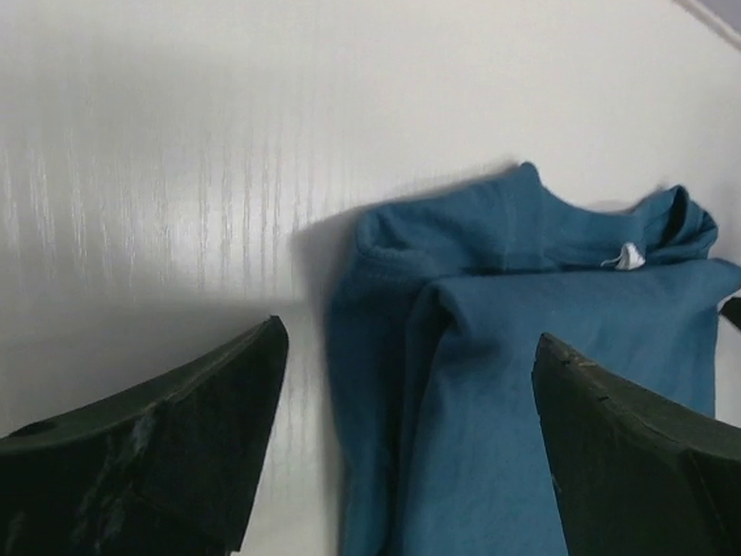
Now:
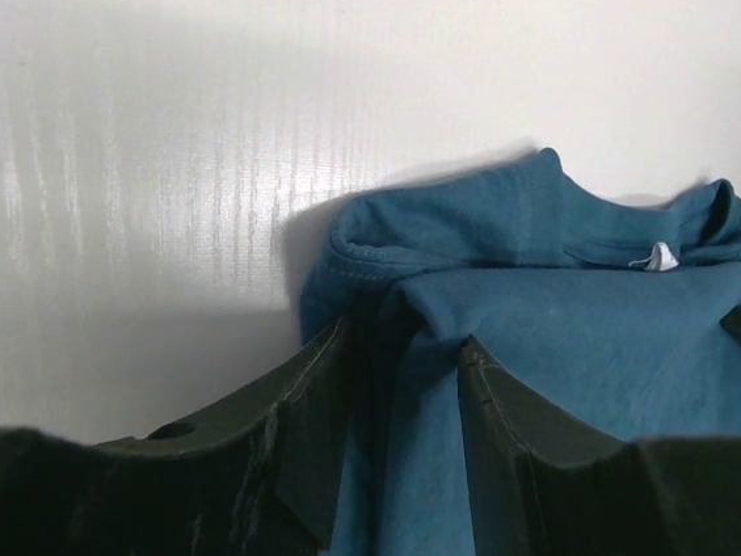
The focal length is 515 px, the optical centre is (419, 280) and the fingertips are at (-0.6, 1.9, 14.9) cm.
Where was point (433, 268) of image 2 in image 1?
[444, 271]
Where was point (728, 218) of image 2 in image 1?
[686, 220]
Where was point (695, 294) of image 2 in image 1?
[664, 290]
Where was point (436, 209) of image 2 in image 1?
[433, 219]
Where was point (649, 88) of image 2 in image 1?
[612, 106]
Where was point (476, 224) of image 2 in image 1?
[469, 232]
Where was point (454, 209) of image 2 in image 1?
[449, 219]
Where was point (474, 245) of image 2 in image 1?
[467, 251]
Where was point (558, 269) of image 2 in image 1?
[547, 273]
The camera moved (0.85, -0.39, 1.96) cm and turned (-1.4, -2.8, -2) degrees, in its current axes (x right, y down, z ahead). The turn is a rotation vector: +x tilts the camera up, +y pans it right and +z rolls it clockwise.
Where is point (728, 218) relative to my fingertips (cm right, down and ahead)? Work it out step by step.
Match in image 1: (686, 220)
Lens distortion: small
Corrected for the turn = (686, 220) rotated by (1.4, 2.8, 2) degrees = (722, 215)
Shift in x = 722 − 728 = -6 px, too small to triangulate
Depth ≈ 26.2 cm
Right of the camera ≈ 15.9 cm
Down from the camera ≈ -3.2 cm
Offset = (right, down, depth) − fingertips = (15.9, -3.2, 26.2) − (-0.6, 1.9, 14.9) = (16.5, -5.1, 11.3) cm
Is that point where the fingertips would close? no
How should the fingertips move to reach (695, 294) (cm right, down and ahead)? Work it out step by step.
Match in image 1: (664, 290)
Lens distortion: small
Corrected for the turn = (664, 290) rotated by (1.4, 2.8, 2) degrees = (695, 287)
Shift in y = 287 − 294 = -7 px, too small to triangulate
Depth ≈ 22.2 cm
Right of the camera = (x − centre x) × depth / focal length = (695 − 419) × 22.2 / 515 = 11.9 cm
Down from the camera = (y − centre y) × depth / focal length = (294 − 280) × 22.2 / 515 = 0.6 cm
Offset = (right, down, depth) − fingertips = (11.9, 0.6, 22.2) − (-0.6, 1.9, 14.9) = (12.5, -1.3, 7.3) cm
Is that point where the fingertips would close? no
